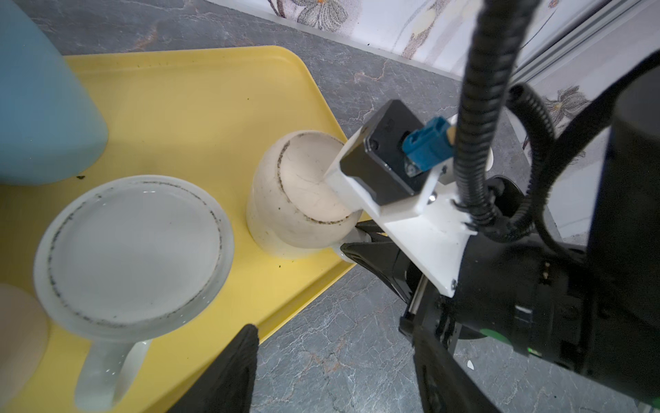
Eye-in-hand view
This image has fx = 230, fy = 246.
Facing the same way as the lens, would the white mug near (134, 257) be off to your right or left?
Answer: left
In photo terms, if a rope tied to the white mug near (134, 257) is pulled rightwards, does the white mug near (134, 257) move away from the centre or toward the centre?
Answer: toward the centre
